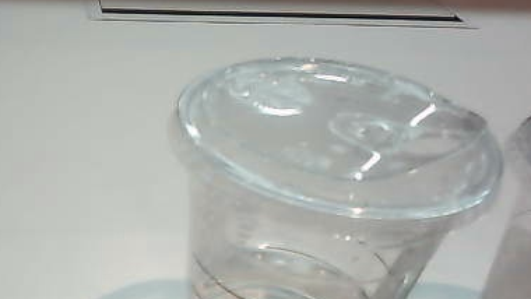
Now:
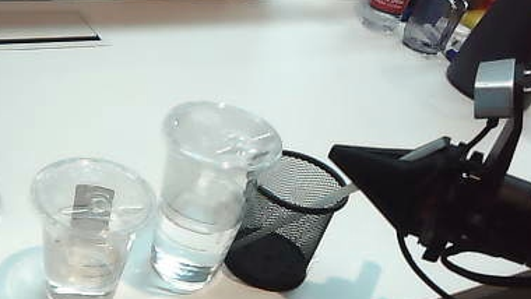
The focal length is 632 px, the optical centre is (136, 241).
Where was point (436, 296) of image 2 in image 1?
out of view
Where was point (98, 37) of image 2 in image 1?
[459, 18]
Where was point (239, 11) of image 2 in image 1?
out of view
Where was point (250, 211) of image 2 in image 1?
out of view
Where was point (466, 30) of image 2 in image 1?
out of view
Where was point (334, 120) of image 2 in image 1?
out of view
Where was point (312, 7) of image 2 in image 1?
out of view
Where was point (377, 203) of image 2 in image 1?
out of view
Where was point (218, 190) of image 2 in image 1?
out of view
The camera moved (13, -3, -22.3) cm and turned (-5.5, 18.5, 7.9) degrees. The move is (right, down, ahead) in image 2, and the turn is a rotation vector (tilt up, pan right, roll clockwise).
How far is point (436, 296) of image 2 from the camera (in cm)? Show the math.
In image 1: out of view, so can't triangulate
Depth by eye ≈ 62.9 cm
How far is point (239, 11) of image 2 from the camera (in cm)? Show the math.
In image 1: out of view, so can't triangulate
Depth by eye ≈ 110.5 cm
